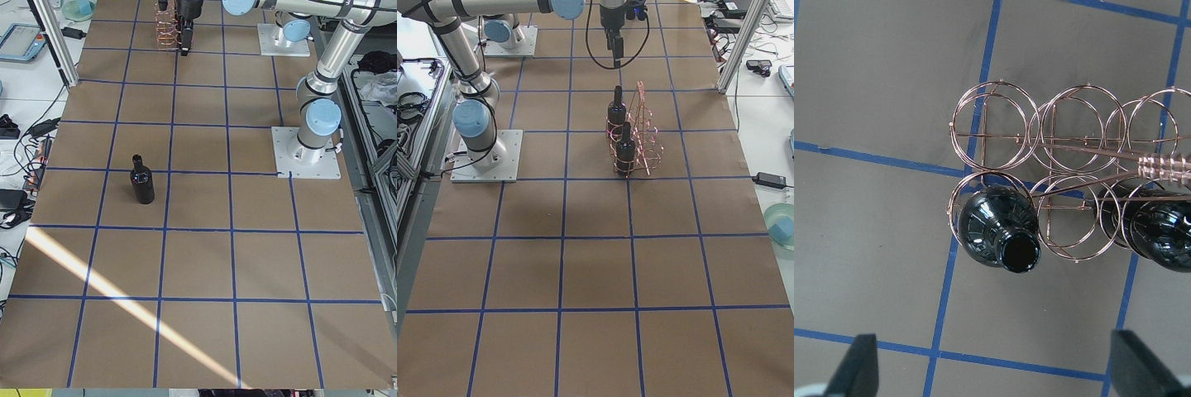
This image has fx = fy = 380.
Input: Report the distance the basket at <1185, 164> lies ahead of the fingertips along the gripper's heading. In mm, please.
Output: 21
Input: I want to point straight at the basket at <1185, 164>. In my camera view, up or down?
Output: up
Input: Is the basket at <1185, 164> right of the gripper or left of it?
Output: right
